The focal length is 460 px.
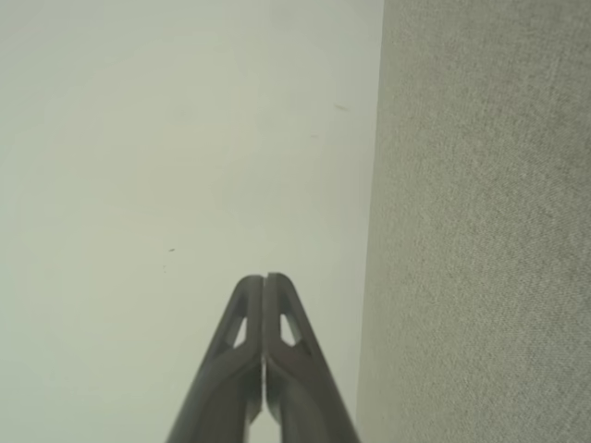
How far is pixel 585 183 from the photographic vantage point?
164 mm

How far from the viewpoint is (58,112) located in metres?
0.430

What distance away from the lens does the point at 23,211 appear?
1.465 feet

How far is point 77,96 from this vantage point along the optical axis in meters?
0.432

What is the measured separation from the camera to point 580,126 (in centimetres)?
16.7

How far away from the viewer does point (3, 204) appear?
443 millimetres

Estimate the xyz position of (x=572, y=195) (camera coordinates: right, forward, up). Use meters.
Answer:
(0.101, 0.170, 0.009)

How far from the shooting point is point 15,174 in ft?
1.427

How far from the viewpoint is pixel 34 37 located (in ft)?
1.347

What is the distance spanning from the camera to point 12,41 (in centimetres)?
40.6
